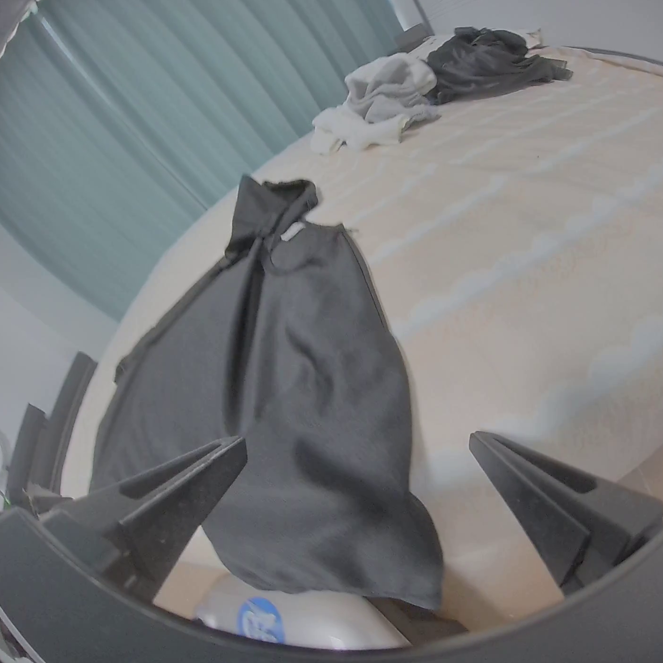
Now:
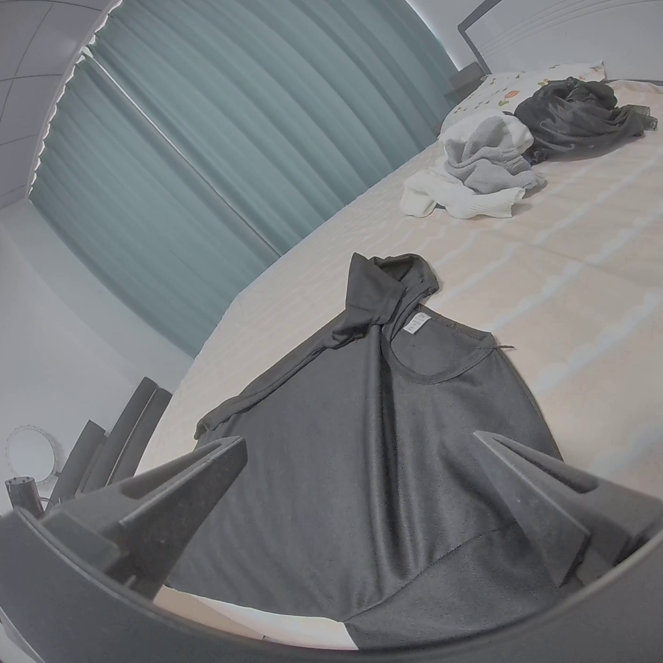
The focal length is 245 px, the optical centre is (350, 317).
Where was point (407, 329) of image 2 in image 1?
[284, 237]
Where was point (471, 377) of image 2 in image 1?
[320, 260]
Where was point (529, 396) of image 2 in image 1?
[364, 267]
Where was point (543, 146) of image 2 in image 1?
[446, 87]
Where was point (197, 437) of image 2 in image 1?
[116, 380]
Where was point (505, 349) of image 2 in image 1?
[350, 231]
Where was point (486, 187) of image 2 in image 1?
[379, 118]
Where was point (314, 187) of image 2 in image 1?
[245, 139]
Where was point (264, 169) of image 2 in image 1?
[194, 120]
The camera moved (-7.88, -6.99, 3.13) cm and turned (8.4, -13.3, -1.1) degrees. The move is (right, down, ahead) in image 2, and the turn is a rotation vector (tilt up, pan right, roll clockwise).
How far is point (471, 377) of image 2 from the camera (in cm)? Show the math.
In image 1: (320, 260)
Lens distortion: too large to triangulate
Estimated depth ≈ 19.6 cm
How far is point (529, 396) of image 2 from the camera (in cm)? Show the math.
In image 1: (364, 267)
Lens distortion: too large to triangulate
Estimated depth ≈ 15.3 cm
